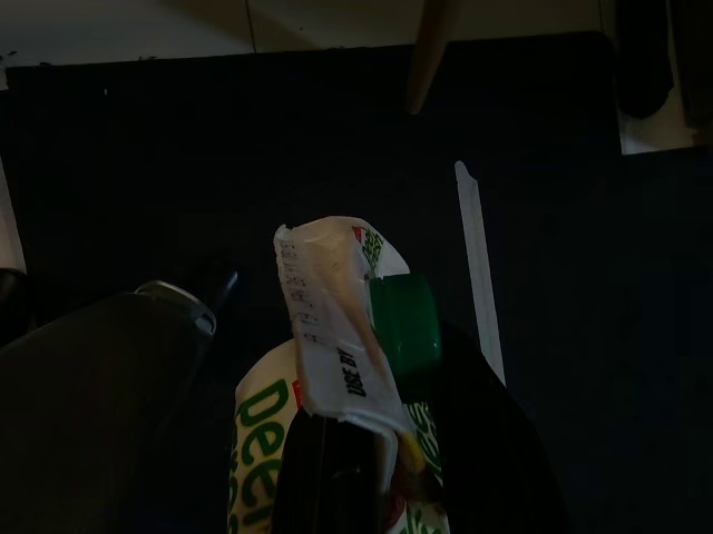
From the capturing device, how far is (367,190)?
0.678 meters

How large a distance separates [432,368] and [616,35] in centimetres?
86.9

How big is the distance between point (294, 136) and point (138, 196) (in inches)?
9.52

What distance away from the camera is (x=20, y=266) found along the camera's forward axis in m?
0.605

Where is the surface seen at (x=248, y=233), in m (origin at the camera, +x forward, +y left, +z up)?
(0.661, 0.171, 0.039)

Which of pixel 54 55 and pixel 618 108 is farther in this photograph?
pixel 618 108

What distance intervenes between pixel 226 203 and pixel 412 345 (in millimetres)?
619

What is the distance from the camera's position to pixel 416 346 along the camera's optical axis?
3.16 inches

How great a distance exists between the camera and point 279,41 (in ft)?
2.178

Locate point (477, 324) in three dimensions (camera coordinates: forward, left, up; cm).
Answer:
(70.8, -18.1, -10.4)

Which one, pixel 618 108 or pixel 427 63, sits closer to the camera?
pixel 427 63

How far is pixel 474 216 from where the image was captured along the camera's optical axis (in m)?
0.705

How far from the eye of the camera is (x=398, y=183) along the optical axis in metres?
0.687

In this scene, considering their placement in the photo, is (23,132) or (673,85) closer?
(23,132)

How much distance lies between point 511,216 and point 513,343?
8.06 inches

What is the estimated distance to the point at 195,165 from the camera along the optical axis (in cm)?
64.6

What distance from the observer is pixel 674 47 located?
0.763 meters

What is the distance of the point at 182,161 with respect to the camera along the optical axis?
0.643 meters

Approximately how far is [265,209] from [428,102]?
29.9cm

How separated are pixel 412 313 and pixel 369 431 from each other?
2.7cm

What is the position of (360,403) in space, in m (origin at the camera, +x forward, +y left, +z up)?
(0.063, 0.000, -0.021)
